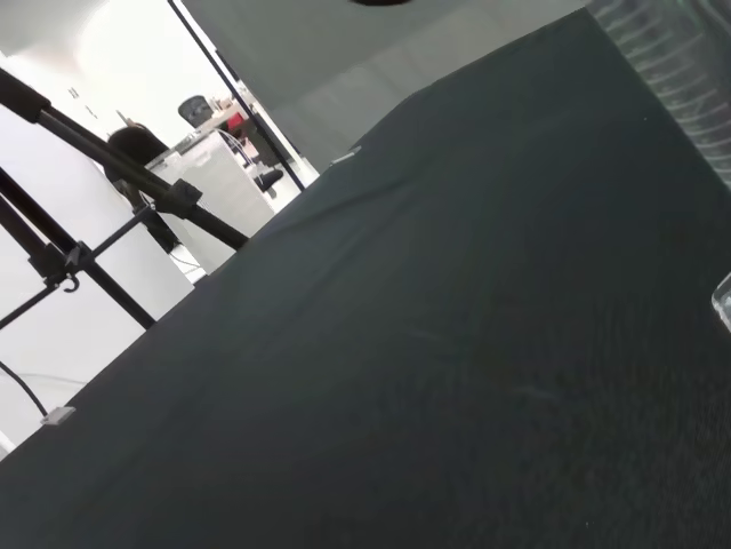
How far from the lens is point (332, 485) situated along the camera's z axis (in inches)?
10.30

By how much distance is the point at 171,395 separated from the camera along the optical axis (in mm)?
461

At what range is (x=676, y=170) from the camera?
314mm

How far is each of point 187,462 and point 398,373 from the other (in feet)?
0.419

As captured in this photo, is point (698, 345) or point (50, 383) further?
point (50, 383)

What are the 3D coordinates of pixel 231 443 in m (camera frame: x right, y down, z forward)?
(-0.068, 0.083, 0.345)

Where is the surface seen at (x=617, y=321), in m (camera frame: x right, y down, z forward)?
(0.087, 0.016, 0.245)

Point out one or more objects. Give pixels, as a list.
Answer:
- cylinder (674, 69)

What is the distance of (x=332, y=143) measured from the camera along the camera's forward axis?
244.2 cm

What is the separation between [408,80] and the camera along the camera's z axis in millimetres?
2066

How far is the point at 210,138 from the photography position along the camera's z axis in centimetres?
291.1

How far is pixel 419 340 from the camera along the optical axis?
32.0cm

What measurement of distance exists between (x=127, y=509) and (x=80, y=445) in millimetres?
155

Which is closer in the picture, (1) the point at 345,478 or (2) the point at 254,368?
(1) the point at 345,478

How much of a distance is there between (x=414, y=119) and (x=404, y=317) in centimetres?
47.8

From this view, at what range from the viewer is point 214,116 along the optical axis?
7.547 m

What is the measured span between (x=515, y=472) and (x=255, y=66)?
235.2 cm

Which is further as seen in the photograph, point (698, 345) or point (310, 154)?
point (310, 154)
